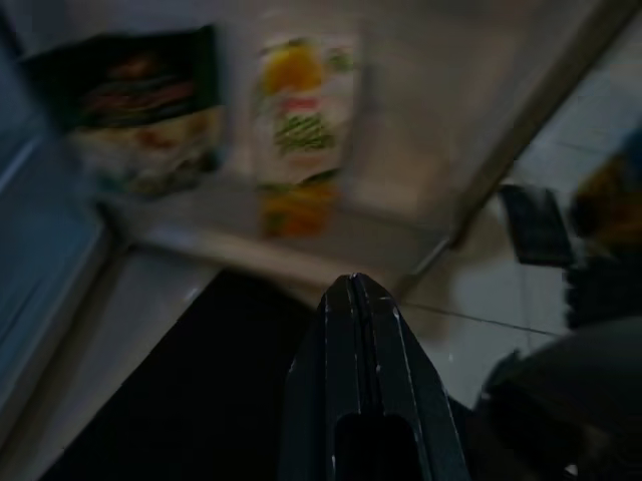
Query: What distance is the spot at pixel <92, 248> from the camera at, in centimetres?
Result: approx. 68.5 cm
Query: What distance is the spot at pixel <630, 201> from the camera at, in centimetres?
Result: approx. 82.0 cm
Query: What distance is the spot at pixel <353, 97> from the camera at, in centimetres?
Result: approx. 31.3 cm
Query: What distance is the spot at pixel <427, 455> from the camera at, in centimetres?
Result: approx. 6.0 cm
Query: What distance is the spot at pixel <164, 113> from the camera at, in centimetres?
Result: approx. 39.0 cm
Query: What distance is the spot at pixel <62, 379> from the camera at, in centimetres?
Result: approx. 64.0 cm
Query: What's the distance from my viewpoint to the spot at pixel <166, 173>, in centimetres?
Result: approx. 43.3 cm
